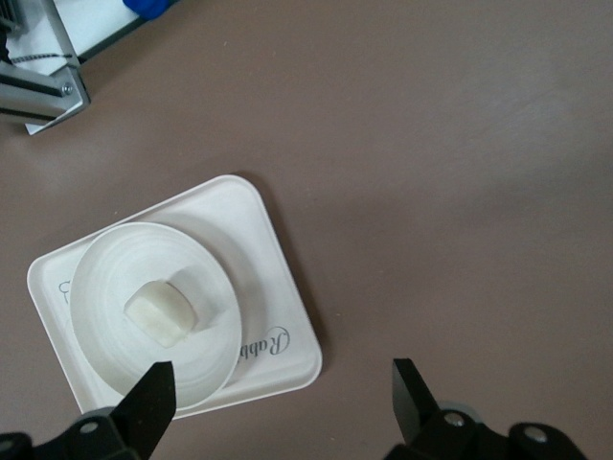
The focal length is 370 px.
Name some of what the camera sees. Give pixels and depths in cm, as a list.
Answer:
- tray [278,287]: 36.1 cm
- bun [161,312]: 34.6 cm
- plate [100,273]: 39.3 cm

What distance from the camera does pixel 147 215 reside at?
380 millimetres

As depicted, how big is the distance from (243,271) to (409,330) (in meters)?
0.167

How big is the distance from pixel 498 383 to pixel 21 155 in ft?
1.786

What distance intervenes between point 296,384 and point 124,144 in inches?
11.83

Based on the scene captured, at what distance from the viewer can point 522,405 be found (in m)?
0.326

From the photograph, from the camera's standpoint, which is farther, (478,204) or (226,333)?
(226,333)

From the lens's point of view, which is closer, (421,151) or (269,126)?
(421,151)

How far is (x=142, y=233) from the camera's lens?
1.214ft

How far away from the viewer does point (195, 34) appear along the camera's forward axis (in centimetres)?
34.5

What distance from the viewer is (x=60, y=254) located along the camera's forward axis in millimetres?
413

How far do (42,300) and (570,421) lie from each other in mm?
555

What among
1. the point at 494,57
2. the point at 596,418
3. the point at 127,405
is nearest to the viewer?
the point at 127,405

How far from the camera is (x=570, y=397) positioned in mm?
315

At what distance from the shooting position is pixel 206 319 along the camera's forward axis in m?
0.384

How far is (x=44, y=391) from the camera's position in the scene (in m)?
0.454

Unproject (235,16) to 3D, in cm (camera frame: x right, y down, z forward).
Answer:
(-6.7, -19.5, 33.4)

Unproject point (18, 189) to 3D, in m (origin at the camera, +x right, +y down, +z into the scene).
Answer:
(-0.331, -0.048, 0.418)
